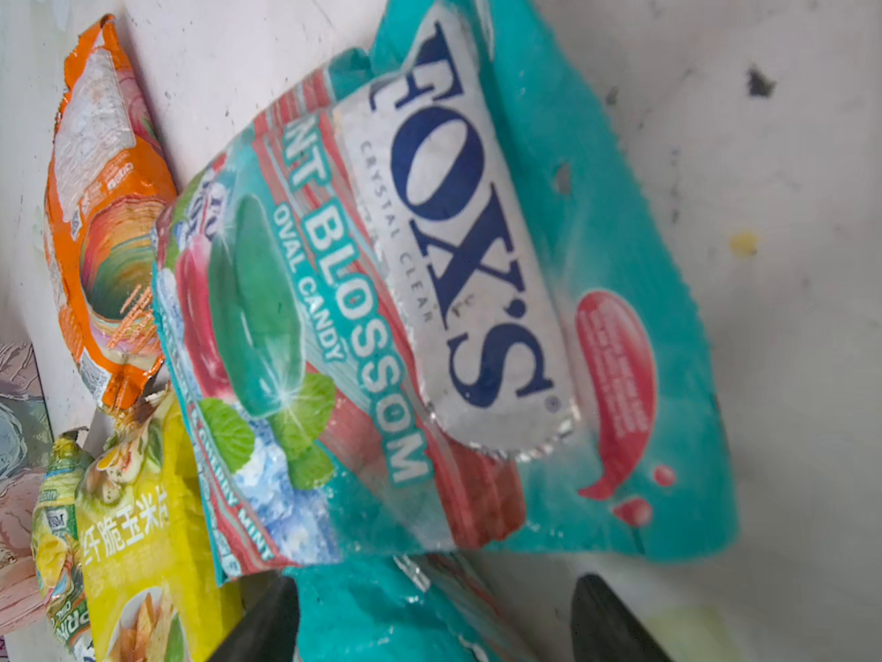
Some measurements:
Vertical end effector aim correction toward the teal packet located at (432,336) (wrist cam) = up
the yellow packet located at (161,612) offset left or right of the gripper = 11.6 cm to the left
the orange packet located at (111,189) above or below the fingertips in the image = above
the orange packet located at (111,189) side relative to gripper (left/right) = left
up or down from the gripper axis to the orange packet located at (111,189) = up
